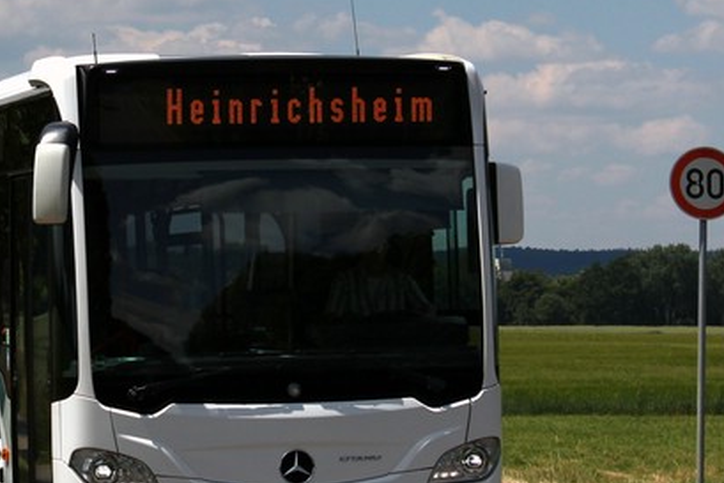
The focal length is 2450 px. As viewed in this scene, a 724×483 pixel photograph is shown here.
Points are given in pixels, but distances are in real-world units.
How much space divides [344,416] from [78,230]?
70.8 inches

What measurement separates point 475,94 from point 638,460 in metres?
15.7

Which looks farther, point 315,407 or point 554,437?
point 554,437

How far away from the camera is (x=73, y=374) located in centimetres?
1354

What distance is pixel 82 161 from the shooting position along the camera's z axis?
45.1ft

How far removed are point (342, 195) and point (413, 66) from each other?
0.99 meters

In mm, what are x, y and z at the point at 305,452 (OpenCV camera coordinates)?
(-314, 1160, 13600)

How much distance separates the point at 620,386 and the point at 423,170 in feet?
157

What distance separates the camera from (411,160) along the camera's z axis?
14134 mm

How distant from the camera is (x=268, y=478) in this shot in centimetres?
1354

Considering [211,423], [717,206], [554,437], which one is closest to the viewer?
[211,423]

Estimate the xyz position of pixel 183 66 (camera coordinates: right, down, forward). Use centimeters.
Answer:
(-103, -101, 1410)

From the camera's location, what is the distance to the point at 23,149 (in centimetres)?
1456

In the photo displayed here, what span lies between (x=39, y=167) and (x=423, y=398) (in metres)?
2.55

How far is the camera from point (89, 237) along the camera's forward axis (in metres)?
13.6

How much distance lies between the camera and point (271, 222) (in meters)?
13.8

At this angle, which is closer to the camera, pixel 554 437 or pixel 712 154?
pixel 712 154

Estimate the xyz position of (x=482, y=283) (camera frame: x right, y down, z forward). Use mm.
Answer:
(683, 240, 14057)

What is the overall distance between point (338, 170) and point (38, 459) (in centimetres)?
240

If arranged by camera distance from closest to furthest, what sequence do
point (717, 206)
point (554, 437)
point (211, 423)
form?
point (211, 423), point (717, 206), point (554, 437)

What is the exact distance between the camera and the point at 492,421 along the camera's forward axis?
46.0 ft

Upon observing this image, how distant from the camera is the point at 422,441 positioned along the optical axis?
13799mm
